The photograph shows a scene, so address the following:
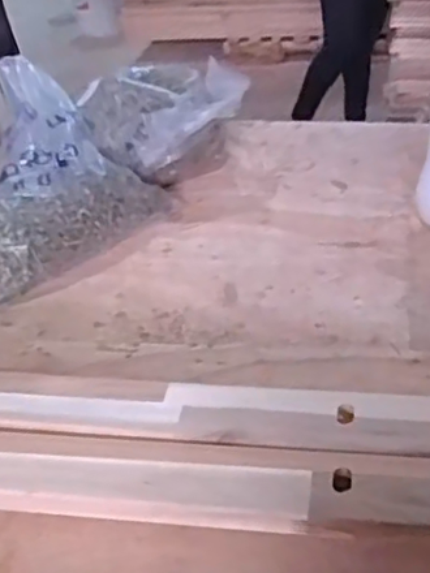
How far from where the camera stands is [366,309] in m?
0.812

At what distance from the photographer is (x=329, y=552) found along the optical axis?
555mm

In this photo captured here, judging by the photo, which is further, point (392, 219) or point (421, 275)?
point (392, 219)

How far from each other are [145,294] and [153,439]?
30.4 cm

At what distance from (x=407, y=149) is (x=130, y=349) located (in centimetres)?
55.6

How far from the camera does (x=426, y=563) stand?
0.536 metres

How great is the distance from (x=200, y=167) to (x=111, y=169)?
0.195 meters

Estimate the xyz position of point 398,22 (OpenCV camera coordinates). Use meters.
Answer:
(0.538, -0.757, 2.192)

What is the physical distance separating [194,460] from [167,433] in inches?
1.45

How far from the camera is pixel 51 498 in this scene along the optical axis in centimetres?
55.1

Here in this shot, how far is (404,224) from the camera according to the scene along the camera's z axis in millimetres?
942

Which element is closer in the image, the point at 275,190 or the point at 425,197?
the point at 425,197

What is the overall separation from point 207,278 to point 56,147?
0.870ft

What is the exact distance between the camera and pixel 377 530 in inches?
19.91

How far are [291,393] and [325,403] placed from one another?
0.101 feet

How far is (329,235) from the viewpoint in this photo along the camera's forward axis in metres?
0.945

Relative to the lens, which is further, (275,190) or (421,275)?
(275,190)

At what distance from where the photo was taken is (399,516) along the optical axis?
0.504m

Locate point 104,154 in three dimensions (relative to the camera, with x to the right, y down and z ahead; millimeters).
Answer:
(-134, -161, 979)

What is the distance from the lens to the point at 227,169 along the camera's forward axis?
111.0cm

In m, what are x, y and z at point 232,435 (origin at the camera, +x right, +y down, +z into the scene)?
(0.014, 0.120, 0.581)
